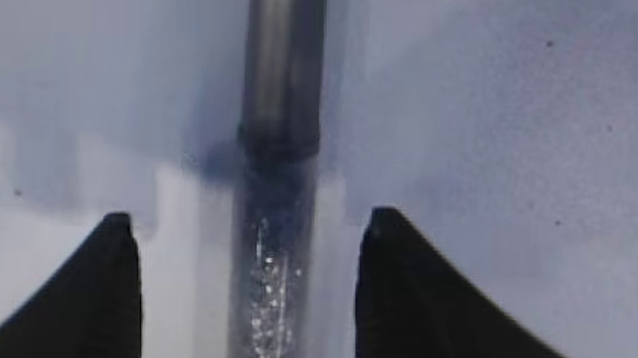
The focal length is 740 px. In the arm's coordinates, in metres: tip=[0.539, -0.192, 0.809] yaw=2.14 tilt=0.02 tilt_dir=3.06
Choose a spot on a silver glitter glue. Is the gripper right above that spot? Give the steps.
Silver glitter glue: pixel (277, 196)
Spot straight below the gripper: (244, 219)
Error right in the picture ≈ 0.005 m
Error up in the picture ≈ 0.005 m
Picture right, in the arm's axes = (cos(yaw), sin(yaw)) = (cos(2.14), sin(2.14)) = (-0.539, 0.842)
Picture up, in the arm's axes = (-sin(yaw), cos(yaw)) = (-0.842, -0.539)
Move = error right × picture right + error up × picture up = 0.005 × (-0.539, 0.842) + 0.005 × (-0.842, -0.539) = (-0.007, 0.002) m
Goal = tip + move = (0.539, -0.192) + (-0.007, 0.002) = (0.532, -0.190) m
Distance to move = √((-0.007)² + 0.002²) = 0.007 m
Lined up (within 0.02 m)? 0.007 < 0.02, so yes
